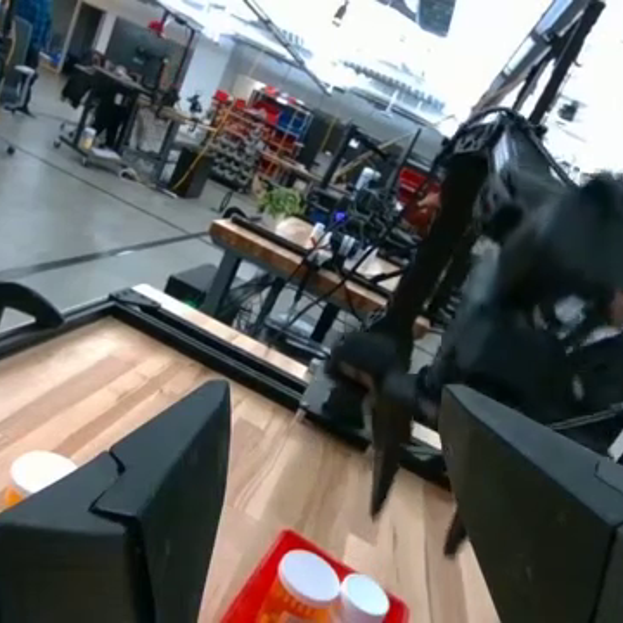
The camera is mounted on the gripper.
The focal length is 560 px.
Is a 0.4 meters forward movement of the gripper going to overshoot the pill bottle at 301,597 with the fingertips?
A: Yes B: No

A: Yes

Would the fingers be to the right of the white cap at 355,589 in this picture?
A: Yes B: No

B: No

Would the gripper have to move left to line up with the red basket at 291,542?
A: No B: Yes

B: Yes

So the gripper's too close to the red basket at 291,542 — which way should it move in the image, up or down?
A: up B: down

A: up

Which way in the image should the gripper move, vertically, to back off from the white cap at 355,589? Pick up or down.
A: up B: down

A: up

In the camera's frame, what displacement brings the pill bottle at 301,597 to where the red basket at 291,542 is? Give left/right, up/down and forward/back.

0.007 meters left; 0.013 meters up; 0.062 meters forward

